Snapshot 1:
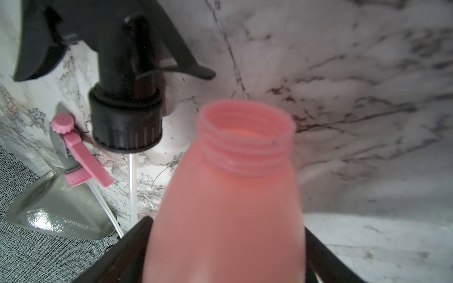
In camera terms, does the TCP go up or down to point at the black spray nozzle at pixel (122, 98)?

up

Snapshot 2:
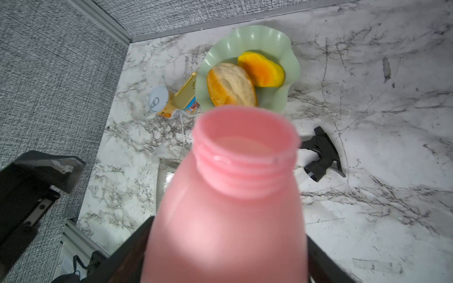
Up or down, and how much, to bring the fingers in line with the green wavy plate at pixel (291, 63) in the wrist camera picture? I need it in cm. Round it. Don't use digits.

seven centimetres up

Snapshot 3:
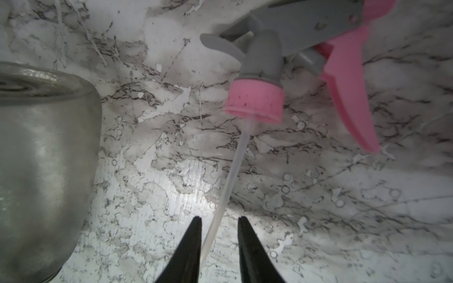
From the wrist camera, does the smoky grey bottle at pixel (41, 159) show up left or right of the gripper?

left

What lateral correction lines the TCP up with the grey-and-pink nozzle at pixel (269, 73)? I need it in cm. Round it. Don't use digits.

two centimetres to the right

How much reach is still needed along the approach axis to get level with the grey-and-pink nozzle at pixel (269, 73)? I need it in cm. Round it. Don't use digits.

two centimetres

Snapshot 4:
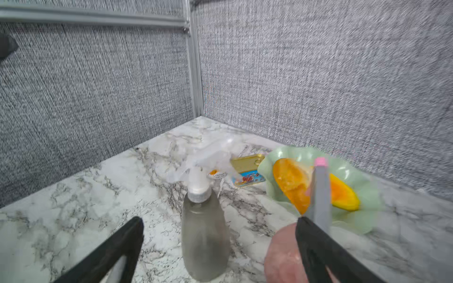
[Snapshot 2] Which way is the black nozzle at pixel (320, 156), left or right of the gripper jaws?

right

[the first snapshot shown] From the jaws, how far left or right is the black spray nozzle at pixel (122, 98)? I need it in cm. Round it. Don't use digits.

four centimetres to the left

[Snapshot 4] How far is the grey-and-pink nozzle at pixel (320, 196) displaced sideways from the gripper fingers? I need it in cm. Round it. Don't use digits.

ten centimetres to the right

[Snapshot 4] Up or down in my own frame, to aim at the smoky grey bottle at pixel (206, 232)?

down

